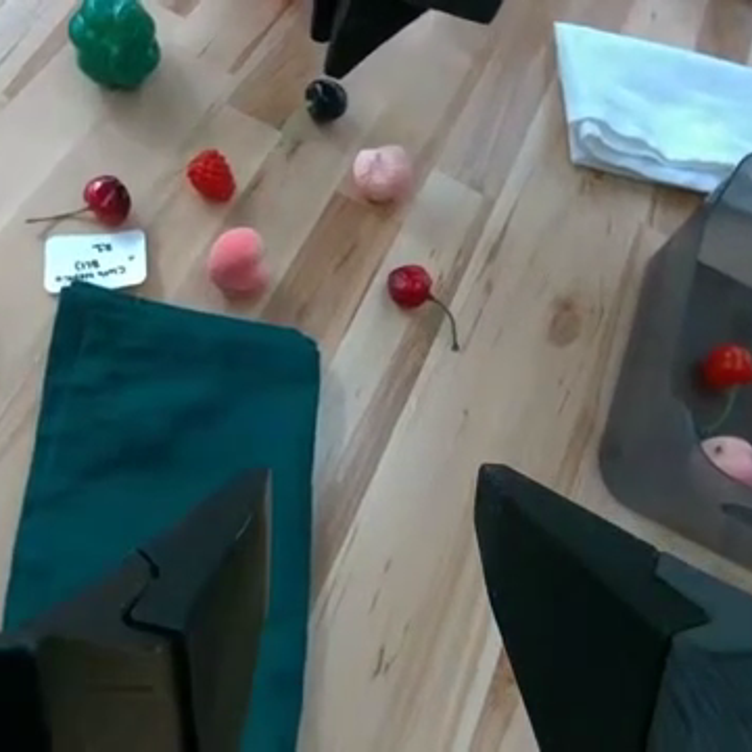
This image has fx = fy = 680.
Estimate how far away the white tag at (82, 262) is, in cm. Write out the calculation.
Real span ≈ 4.9 cm
Edges: (45, 265), (145, 258)
Apparent span = √((145 - 45)² + (265 - 258)²) = 100 px
Distance = focal length · real span / apparent span = 680 · 4.9 / 100 = 33.3 cm
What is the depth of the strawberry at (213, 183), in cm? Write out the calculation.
Real span ≈ 2.8 cm
Edges: (199, 153), (223, 202)
Apparent span = √((223 - 199)² + (202 - 153)²) = 55 px
Distance = focal length · real span / apparent span = 680 · 2.8 / 55 = 34.6 cm
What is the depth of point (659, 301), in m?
0.375
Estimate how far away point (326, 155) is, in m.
0.402
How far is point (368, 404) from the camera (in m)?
0.347
